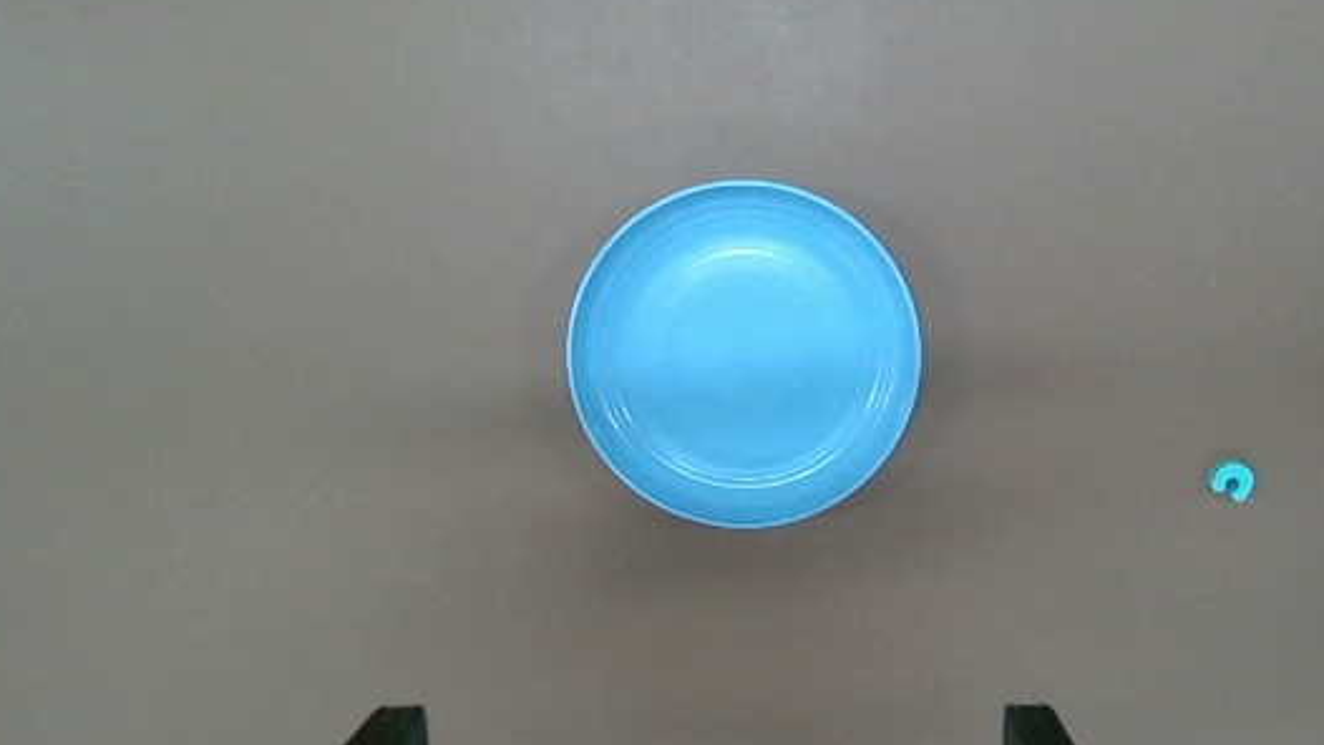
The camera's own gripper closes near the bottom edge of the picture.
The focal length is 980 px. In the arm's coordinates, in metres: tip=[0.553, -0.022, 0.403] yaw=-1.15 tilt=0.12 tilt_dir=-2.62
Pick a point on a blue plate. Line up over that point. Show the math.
Blue plate: pixel (741, 346)
Where the gripper would land: (753, 320)
Gap right in the picture ~ -0.007 m
Gap up in the picture ~ -0.016 m
Picture right, in the arm's axes = (cos(yaw), sin(yaw)) = (cos(-1.15), sin(-1.15)) = (0.408, -0.913)
Picture up, in the arm's axes = (-sin(yaw), cos(yaw)) = (0.913, 0.408)
Move = gap right * picture right + gap up * picture up = -0.007 * (0.408, -0.913) + (-0.016) * (0.913, 0.408) = (-0.017, 0.000) m
Goal = tip + move = (0.553, -0.022) + (-0.017, 0.000) = (0.536, -0.022) m
Length of the move = sqrt((-0.017)**2 + 0.000**2) = 0.017 m
Already lined up (within 0.02 m)? 0.017 < 0.02, so yes
